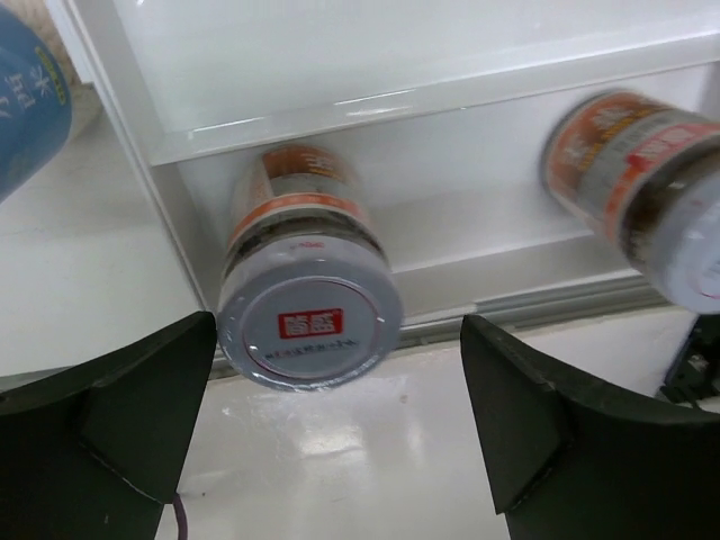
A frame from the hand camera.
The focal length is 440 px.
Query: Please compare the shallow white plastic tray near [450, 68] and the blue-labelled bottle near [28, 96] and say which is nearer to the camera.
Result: The blue-labelled bottle.
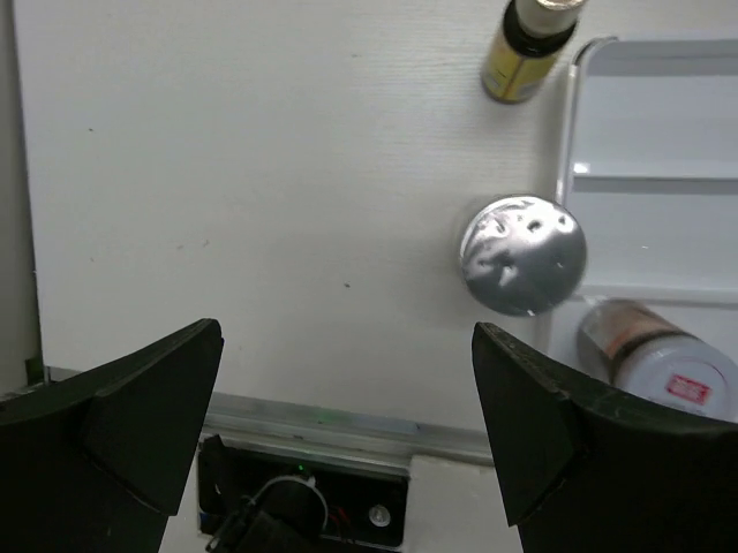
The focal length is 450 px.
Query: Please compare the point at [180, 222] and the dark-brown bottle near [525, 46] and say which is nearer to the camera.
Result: The dark-brown bottle near [525, 46].
